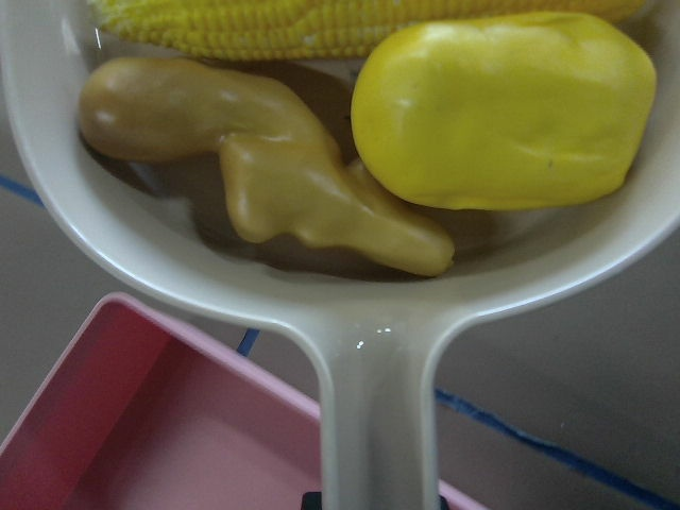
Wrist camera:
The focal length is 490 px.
Point (610, 449) sits three hundred fifty-one millimetres from the camera.
In this image, the depth of point (496, 131) is roughly one hundred forty millimetres.
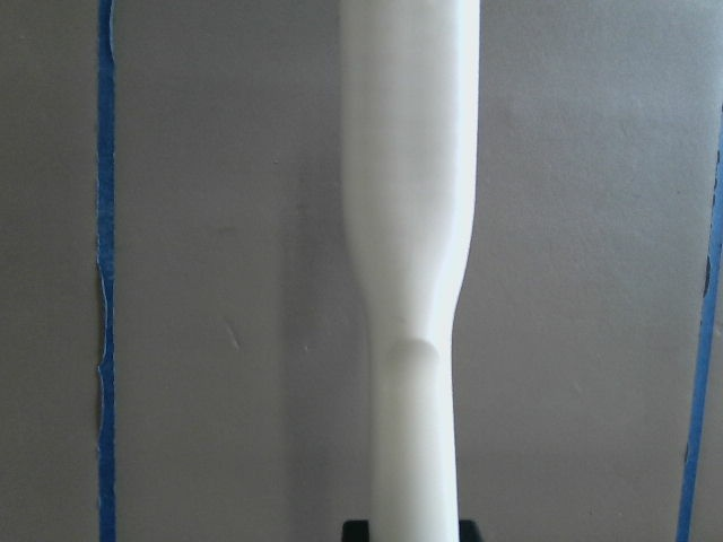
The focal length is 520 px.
Point (671, 307) sits three hundred sixty-seven millimetres from the camera.
In this image, the depth of point (437, 370) is roughly one hundred forty-one millimetres.
